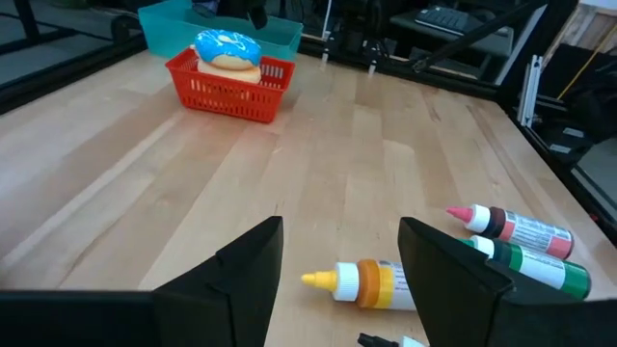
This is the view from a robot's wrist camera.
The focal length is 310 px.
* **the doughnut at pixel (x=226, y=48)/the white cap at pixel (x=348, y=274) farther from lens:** The doughnut.
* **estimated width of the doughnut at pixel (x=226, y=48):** 8.1 cm.
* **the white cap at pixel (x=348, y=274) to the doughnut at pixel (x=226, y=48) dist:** 30.0 cm.
